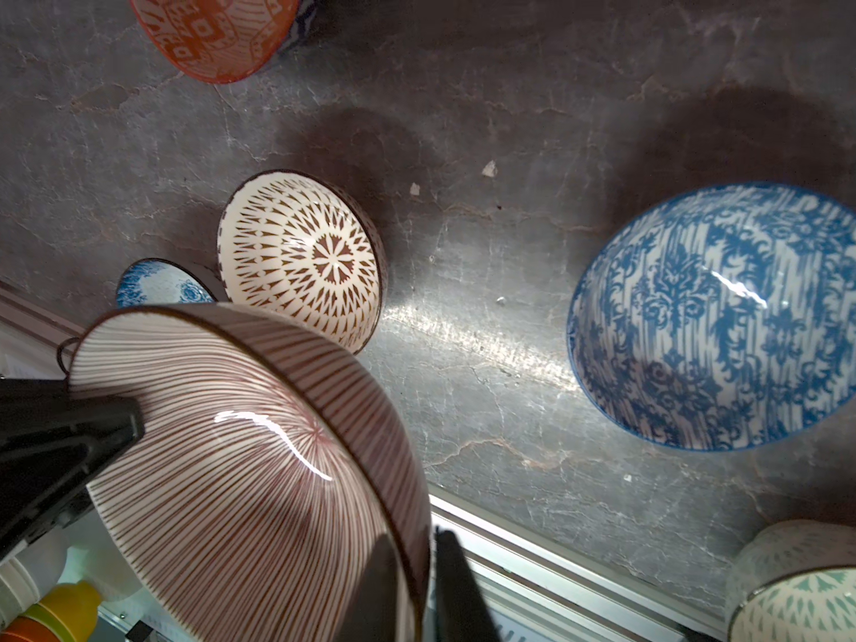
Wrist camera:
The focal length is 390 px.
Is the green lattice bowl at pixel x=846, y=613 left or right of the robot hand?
Right.
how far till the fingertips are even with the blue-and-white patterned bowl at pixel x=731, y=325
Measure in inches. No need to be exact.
5 in.
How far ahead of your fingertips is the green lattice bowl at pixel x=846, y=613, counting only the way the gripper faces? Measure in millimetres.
82 mm.
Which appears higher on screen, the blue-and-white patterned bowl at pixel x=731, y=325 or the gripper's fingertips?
The blue-and-white patterned bowl at pixel x=731, y=325.
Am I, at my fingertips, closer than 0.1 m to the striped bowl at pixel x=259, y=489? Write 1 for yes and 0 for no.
1
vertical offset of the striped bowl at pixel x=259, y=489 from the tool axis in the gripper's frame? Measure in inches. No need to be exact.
1 in down.
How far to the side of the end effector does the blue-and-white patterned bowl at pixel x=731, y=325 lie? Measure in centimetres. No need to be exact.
17 cm right.
